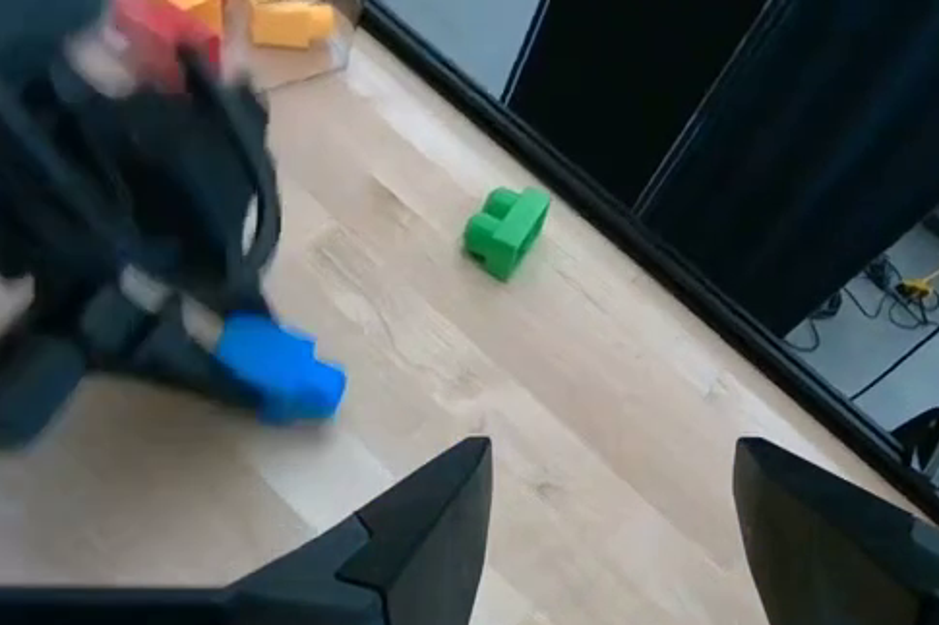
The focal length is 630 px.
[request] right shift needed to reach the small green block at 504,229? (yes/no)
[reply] no
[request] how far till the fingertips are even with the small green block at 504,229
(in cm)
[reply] 30.9 centimeters ahead.
